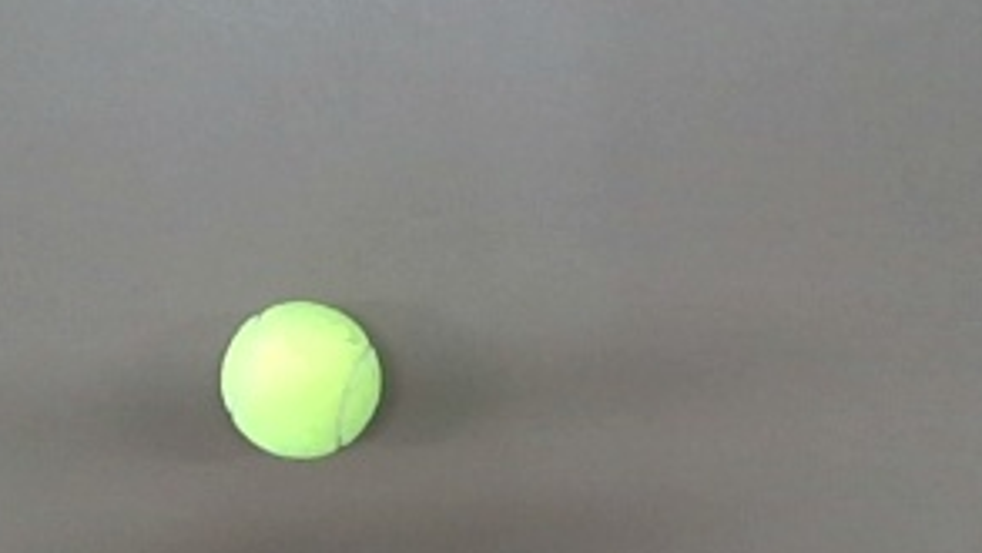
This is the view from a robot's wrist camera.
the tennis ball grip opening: 7 centimetres
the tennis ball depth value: 53 centimetres
